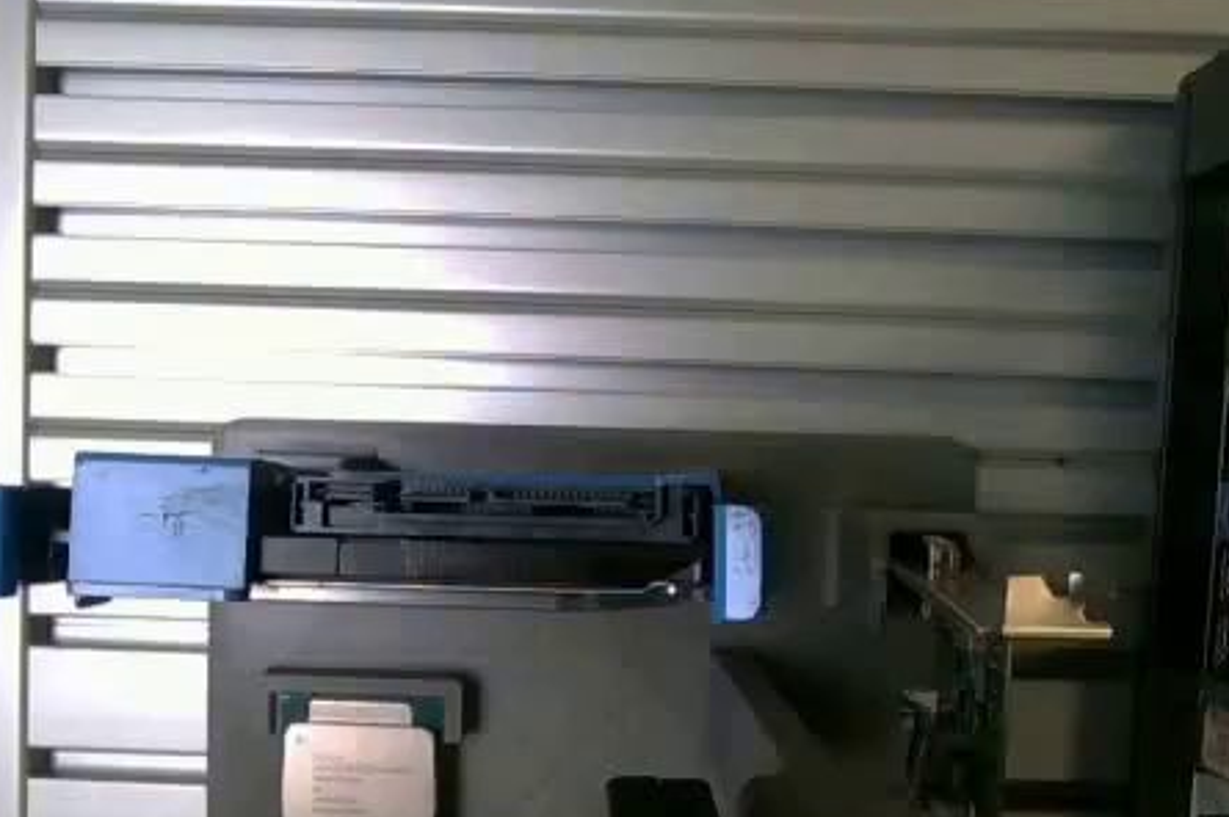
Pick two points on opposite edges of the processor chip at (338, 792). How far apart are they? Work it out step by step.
True span ≈ 4.2 cm
Endpoints: (283, 792), (434, 792)
Span in the image = 434 - 283 = 151 px
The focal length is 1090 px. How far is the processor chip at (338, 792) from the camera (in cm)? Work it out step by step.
Depth = focal length × true span / span in the image = 1090 × 4.2 / 151 = 30.3 cm
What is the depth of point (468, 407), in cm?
31.6
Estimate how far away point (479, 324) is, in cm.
31.5
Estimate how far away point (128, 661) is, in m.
0.320
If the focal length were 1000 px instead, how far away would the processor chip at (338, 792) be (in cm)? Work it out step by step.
Depth = focal length × true span / span in the image = 1000 × 4.2 / 151 = 27.8 cm
